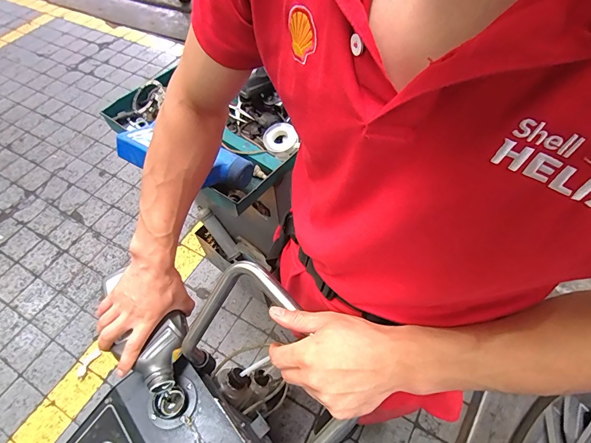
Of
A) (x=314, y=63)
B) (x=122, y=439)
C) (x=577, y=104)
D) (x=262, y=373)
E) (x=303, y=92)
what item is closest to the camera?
(x=577, y=104)

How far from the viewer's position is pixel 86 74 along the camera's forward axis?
2.33 m

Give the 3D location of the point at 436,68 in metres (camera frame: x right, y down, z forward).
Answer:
(0.071, -0.076, 0.172)

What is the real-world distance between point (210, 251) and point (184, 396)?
2.323 ft

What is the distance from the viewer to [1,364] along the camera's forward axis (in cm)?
135.6

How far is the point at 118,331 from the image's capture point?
524 mm

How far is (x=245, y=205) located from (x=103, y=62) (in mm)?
2360

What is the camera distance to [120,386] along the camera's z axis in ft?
1.83

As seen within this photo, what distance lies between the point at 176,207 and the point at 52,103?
2300mm

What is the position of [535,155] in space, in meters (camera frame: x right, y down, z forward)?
(0.126, -0.035, 0.181)

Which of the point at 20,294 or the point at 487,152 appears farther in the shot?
the point at 20,294

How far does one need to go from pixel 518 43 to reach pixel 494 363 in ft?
0.92

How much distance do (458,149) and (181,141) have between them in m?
0.36

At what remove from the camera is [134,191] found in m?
1.88

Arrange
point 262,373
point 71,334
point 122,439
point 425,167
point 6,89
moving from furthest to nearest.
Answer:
point 6,89 → point 71,334 → point 262,373 → point 122,439 → point 425,167

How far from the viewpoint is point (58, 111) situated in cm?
216.6

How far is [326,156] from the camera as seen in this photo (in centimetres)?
30.0

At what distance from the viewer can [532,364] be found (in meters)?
0.31

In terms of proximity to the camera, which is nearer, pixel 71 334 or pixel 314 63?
pixel 314 63

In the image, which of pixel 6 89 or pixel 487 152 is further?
pixel 6 89

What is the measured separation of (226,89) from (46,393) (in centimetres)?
149.0

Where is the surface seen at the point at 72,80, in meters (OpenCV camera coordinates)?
(-1.487, -0.939, 2.306)

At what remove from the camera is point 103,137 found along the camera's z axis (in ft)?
6.87
